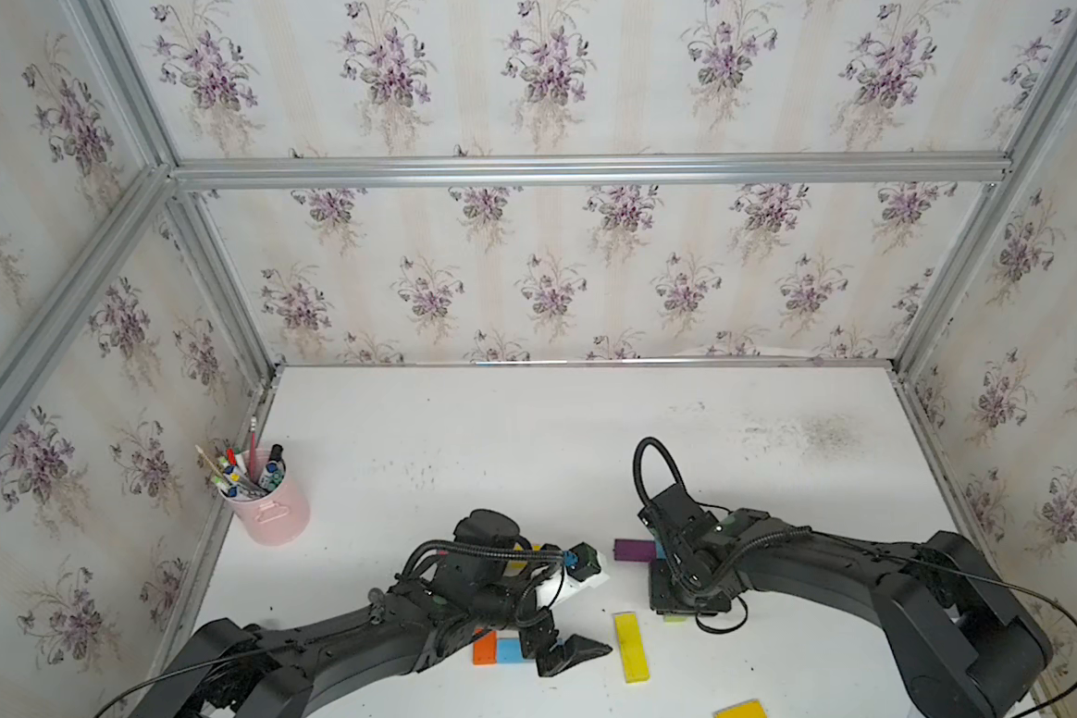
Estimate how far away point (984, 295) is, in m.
1.076
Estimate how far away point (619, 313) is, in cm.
120.6
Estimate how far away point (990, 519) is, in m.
1.068
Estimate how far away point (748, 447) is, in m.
1.128
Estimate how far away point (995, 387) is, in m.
1.059
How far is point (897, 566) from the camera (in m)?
0.522
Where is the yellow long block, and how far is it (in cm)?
(635, 659), 88.4 cm
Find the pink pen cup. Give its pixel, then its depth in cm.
(278, 517), 94.8 cm
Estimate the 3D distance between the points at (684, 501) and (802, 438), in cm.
46.0
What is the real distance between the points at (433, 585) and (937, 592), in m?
0.469
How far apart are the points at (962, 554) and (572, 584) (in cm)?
37.3
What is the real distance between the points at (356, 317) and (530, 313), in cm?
31.0
